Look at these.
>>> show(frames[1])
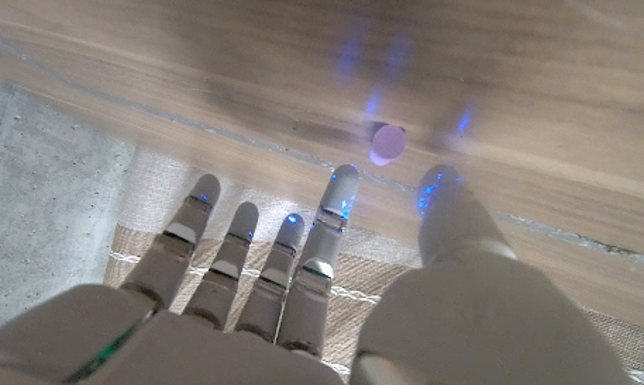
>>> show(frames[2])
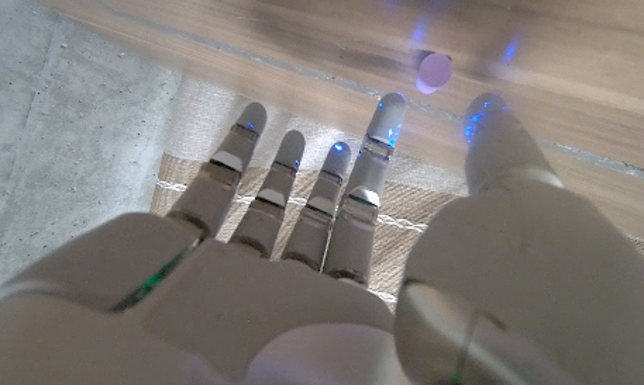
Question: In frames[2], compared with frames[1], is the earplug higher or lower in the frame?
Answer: Higher

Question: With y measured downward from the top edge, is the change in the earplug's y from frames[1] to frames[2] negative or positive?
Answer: Negative

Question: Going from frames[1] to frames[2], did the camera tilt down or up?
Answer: Down

